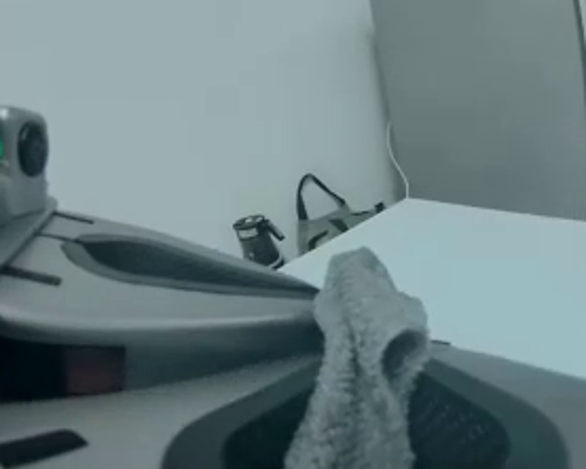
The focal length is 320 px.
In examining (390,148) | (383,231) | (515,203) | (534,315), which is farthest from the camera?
(390,148)

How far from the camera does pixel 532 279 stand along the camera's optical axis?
269 millimetres

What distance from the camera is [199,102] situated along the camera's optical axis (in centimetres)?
67.4

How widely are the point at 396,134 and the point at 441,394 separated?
2.779 feet

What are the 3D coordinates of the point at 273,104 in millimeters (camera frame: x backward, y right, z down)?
(-746, -55, -314)

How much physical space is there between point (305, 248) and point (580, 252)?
2.056 feet

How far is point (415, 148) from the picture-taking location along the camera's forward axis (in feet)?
2.581

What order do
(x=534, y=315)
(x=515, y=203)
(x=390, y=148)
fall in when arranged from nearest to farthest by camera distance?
(x=534, y=315) → (x=515, y=203) → (x=390, y=148)

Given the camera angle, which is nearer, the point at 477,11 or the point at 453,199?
the point at 477,11

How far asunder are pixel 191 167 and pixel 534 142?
755 mm

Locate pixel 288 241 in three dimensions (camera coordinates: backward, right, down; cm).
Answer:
(-83.0, -1.2, 1.9)

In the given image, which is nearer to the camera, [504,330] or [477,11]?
[504,330]

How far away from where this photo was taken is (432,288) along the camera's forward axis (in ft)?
1.062

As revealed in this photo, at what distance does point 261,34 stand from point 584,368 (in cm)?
84.4

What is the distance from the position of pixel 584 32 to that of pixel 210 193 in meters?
0.850

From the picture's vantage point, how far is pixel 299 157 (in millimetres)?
802

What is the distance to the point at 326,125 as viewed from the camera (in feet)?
2.679

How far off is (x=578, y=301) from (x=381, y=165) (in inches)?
29.63

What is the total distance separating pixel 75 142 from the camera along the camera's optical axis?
58.2cm

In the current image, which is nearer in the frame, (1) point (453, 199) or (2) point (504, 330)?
(2) point (504, 330)

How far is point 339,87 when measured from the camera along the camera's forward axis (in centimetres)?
80.9

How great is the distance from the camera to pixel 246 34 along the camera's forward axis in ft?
2.230

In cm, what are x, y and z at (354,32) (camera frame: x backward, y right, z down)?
(-79.3, 15.5, -58.0)
